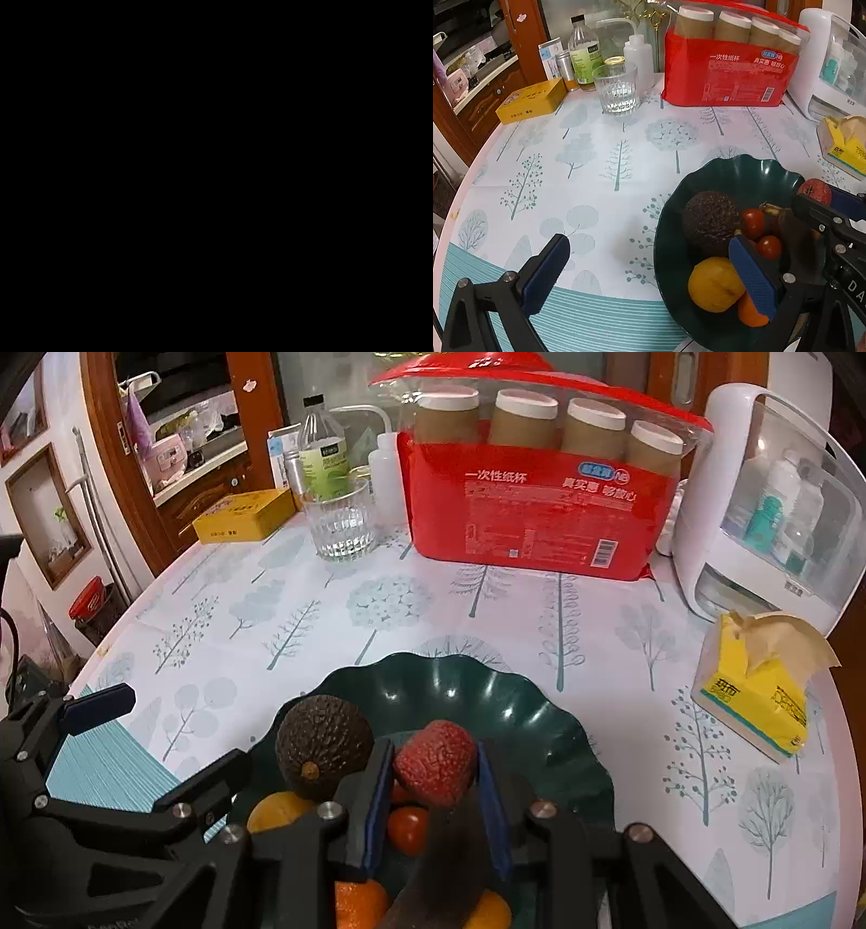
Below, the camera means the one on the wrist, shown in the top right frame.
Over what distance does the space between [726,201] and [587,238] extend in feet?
0.511

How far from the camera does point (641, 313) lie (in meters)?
0.155

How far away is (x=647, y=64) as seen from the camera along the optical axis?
35.7cm

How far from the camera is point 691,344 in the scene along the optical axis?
13.0 centimetres

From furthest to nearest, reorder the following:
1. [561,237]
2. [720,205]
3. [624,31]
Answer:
[624,31]
[720,205]
[561,237]

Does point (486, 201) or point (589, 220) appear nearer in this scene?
point (589, 220)

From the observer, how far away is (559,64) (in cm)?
38.0

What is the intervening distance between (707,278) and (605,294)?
108mm

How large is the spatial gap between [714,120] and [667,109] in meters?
0.090

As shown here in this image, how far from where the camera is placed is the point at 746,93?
32.1 centimetres

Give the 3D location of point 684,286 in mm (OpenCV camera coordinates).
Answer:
(34, 103, 156)

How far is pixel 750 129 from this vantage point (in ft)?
1.010

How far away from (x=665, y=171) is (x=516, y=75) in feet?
5.440

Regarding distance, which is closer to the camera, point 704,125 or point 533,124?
point 704,125

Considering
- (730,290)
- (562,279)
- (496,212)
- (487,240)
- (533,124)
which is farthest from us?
(533,124)

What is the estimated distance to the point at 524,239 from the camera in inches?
8.13

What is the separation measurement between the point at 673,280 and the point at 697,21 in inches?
12.98

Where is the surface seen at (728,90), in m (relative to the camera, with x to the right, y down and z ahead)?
(0.149, -0.161, 0.314)

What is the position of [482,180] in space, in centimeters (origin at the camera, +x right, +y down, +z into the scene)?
(-33.6, 0.6, 27.7)

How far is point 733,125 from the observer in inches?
12.44

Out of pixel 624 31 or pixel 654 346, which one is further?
pixel 624 31

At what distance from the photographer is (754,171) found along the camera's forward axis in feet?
0.747

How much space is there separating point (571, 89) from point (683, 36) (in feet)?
1.079
